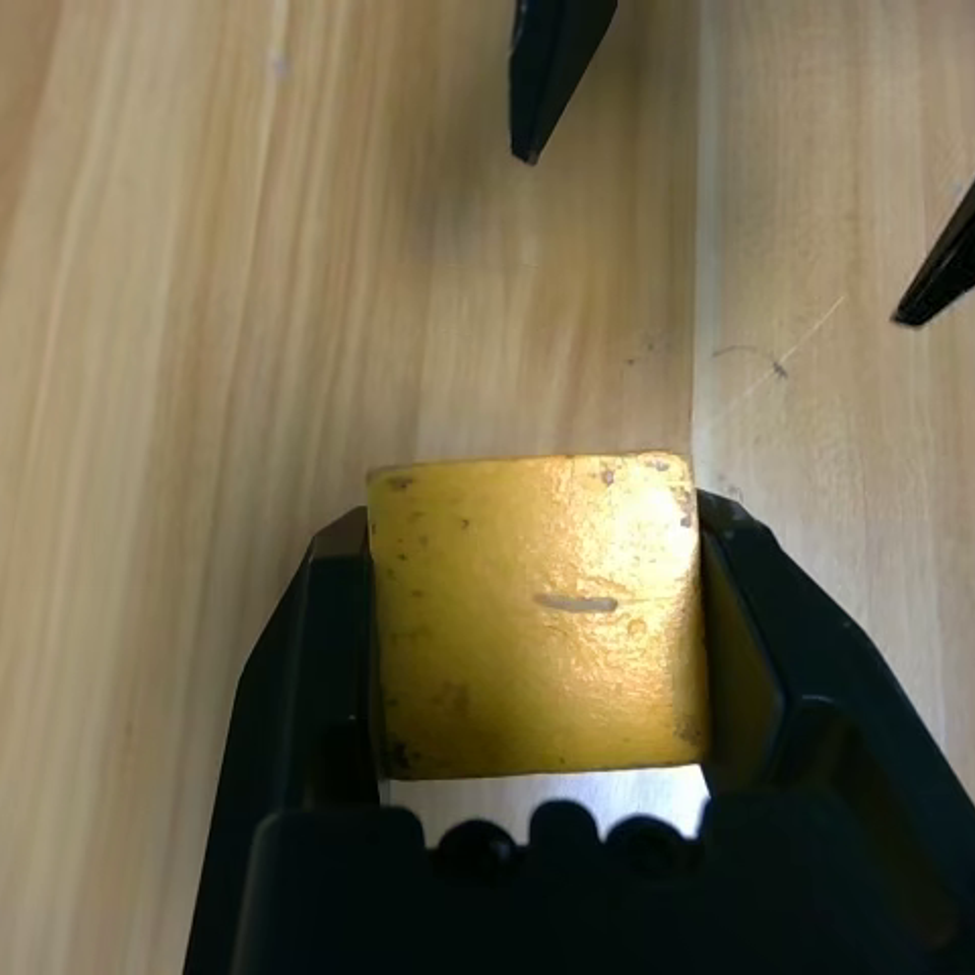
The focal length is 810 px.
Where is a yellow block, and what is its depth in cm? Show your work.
Position in the image: (541, 579)
Edges: (529, 460), (548, 770)
Apparent size = sqrt((548 - 529)^2 + (770 - 460)^2) = 311 px
Real size: about 4.1 cm
Distance from the camera = focal length * real size / apparent size = 810 * 4.1 / 311 = 10.7 cm
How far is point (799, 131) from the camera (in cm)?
25.4
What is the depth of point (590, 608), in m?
0.105
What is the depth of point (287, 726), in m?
0.085
